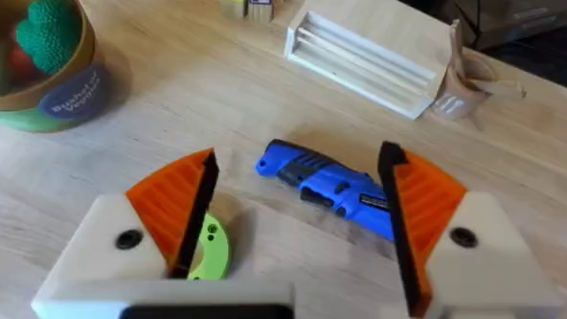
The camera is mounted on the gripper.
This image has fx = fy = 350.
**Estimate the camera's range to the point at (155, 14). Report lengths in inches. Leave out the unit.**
19.0

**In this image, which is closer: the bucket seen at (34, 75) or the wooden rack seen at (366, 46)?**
bucket

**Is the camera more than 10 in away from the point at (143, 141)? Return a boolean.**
true

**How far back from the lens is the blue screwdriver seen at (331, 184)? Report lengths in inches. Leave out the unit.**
14.2

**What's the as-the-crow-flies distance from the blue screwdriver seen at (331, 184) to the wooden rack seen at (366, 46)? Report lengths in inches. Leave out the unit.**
7.3

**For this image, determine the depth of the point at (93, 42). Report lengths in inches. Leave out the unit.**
13.7

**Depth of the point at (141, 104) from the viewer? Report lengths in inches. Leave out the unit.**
16.6

